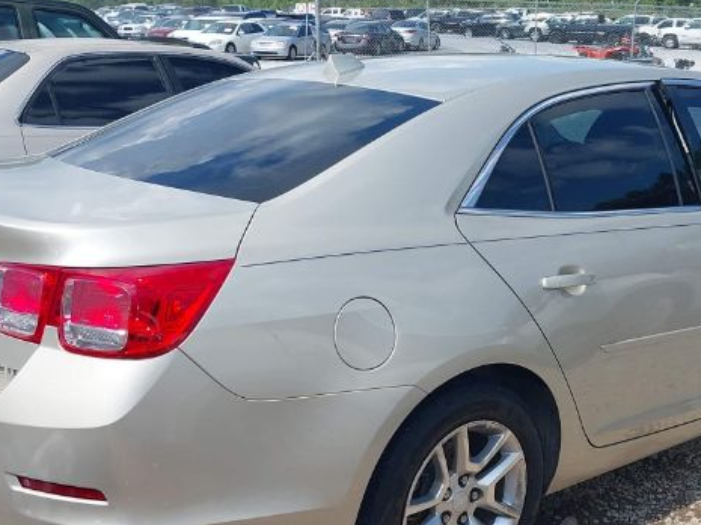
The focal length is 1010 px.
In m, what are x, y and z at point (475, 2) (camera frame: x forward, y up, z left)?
(27.64, 6.96, -3.38)

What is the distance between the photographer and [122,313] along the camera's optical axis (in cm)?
244

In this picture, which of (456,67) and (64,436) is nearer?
(64,436)

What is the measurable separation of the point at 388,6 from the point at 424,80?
23185 mm

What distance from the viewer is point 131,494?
243 centimetres

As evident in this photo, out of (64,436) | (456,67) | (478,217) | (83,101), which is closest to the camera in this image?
(64,436)

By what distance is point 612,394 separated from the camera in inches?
130

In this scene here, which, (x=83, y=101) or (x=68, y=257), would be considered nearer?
(x=68, y=257)

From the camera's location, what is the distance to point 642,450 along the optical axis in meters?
3.55

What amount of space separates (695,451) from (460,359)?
1.98 metres

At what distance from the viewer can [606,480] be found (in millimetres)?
4009

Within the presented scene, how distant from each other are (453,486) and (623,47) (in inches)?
1090

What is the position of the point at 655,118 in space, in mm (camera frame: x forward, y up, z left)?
(3704, 527, -1117)

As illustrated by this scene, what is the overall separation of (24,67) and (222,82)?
280cm

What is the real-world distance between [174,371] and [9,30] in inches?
283

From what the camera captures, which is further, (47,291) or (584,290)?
(584,290)

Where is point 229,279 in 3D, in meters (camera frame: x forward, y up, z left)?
(2.54, -0.04, 0.30)

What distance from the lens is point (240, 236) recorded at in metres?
2.61

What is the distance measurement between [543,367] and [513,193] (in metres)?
0.55

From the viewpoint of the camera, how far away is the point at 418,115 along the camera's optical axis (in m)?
3.15

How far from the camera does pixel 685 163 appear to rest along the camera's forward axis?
12.1 ft

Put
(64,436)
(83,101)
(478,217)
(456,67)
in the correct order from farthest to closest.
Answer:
1. (83,101)
2. (456,67)
3. (478,217)
4. (64,436)

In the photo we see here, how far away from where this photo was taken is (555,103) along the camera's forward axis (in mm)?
3405
